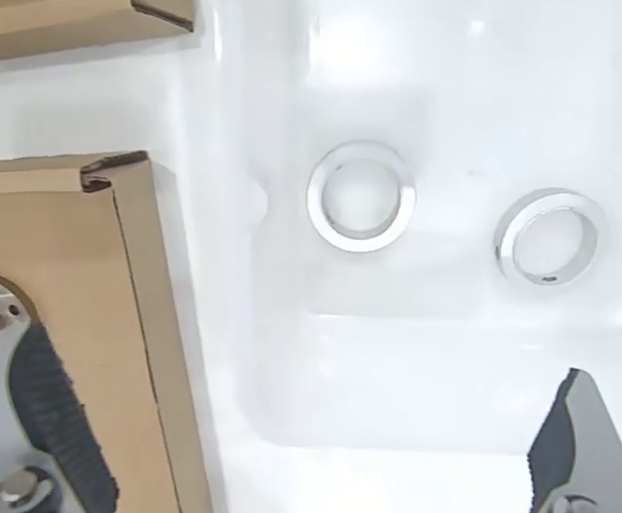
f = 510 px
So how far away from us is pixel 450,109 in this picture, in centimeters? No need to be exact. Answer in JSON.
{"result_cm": 24}
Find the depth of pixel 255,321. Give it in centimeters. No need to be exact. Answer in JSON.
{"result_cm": 28}
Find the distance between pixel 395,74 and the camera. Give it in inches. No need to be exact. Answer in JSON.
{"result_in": 9}
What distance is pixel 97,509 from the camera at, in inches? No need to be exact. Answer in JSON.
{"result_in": 3}
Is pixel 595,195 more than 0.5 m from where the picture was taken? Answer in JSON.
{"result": false}
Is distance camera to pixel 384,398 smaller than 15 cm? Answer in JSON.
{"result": false}
